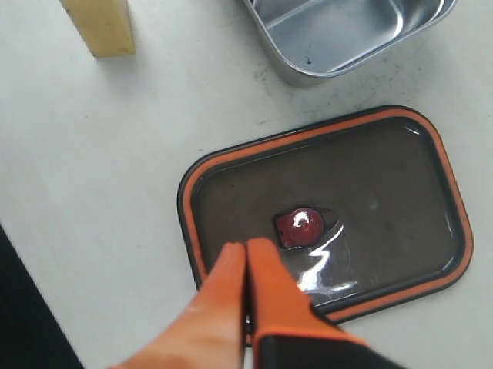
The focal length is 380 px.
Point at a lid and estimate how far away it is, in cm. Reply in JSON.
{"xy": [385, 177], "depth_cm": 31.7}
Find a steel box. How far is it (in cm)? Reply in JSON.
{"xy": [340, 38], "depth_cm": 33.1}
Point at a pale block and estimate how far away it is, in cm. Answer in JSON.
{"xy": [98, 27], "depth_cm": 28.1}
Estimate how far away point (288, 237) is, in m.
0.301
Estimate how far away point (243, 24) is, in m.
0.326
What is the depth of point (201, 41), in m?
0.322
